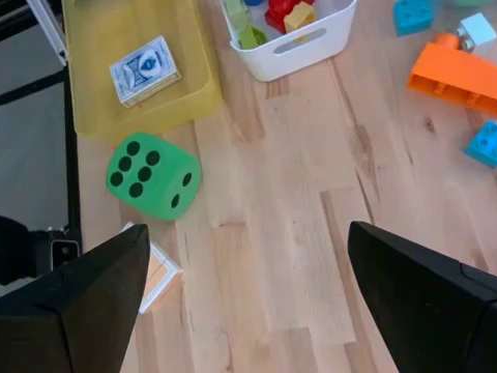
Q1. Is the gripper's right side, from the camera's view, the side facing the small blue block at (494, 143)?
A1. yes

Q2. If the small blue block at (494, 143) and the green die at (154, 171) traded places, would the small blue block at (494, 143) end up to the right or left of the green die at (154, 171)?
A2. left

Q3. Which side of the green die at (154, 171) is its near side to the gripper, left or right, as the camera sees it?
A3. right

